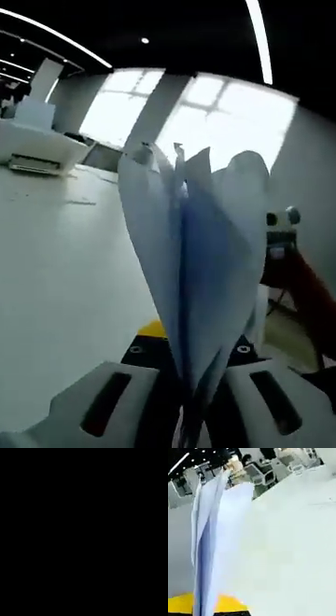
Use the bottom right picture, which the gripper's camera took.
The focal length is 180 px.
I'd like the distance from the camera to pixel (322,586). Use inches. 9.2
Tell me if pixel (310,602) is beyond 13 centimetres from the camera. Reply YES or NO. YES
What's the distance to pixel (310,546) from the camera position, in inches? 13.4
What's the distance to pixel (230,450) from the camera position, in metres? 4.935
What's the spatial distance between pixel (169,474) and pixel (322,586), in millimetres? 5050
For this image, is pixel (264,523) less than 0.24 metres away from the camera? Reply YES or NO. NO
